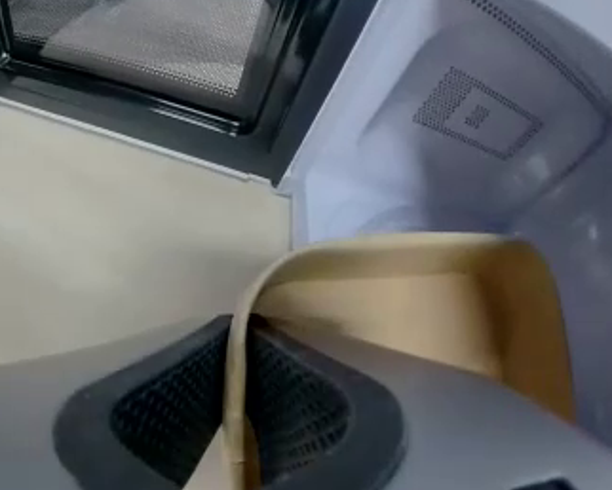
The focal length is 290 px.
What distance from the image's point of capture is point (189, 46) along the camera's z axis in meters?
0.172

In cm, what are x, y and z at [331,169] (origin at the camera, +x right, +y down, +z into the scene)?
(2.4, -6.5, 25.1)

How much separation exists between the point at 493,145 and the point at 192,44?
284 mm

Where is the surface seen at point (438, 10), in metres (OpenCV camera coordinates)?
(0.087, -0.134, 0.135)

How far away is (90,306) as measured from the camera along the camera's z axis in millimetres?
185

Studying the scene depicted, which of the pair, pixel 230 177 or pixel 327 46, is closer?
pixel 327 46

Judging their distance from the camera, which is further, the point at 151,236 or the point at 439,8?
the point at 151,236

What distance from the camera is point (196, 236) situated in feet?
0.774

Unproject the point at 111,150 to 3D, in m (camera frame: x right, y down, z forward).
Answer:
(-0.187, -0.086, 0.226)

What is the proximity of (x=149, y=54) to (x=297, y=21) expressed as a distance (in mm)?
125

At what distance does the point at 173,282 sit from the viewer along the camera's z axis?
217 mm

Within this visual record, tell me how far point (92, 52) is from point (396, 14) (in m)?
0.243

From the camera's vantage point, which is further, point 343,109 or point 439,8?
point 343,109

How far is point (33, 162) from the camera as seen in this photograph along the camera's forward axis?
0.619 feet

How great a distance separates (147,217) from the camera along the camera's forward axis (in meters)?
0.223

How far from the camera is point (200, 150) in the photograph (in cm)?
24.3

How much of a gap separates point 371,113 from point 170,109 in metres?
0.170

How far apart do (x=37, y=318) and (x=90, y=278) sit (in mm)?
54

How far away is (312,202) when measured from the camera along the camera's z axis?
24.3cm

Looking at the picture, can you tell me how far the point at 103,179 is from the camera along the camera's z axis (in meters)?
0.216

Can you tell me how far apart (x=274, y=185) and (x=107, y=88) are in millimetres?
186
